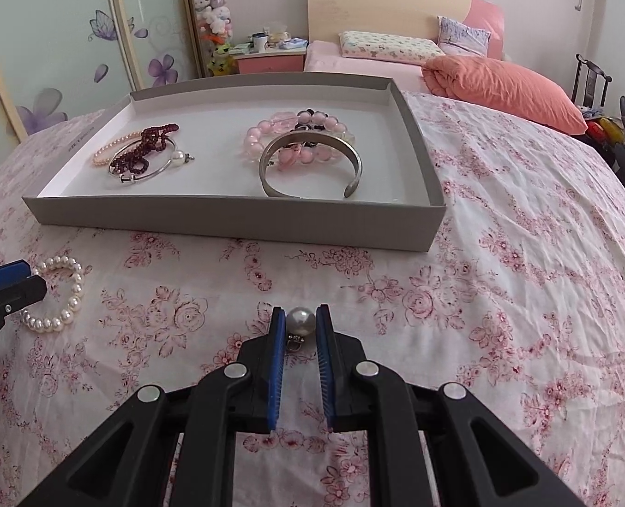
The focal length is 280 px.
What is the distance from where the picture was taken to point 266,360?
0.086 meters

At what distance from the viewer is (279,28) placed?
154.8 cm

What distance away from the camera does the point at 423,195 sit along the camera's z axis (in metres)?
0.160

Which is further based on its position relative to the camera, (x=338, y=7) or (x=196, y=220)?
(x=338, y=7)

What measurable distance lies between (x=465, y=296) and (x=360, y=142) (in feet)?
0.487

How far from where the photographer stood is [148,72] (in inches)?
47.29

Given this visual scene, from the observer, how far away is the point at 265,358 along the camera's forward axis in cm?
8.7

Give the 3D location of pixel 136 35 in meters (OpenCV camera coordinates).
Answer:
(-0.950, -1.191, 0.980)

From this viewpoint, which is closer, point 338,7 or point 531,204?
point 531,204

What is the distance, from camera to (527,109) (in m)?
0.743

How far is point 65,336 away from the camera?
0.116 m

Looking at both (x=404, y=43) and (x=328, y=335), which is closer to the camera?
(x=328, y=335)

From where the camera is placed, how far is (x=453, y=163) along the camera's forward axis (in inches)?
8.22

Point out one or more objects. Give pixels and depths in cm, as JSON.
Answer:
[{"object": "single pearl pendant", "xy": [300, 322], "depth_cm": 12.3}]

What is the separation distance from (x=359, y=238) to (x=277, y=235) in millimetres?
44

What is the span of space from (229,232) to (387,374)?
0.113 meters

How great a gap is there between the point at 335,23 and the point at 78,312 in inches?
83.80

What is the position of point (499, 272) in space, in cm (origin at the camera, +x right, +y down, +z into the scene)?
(11.2, 1.2, 14.4)
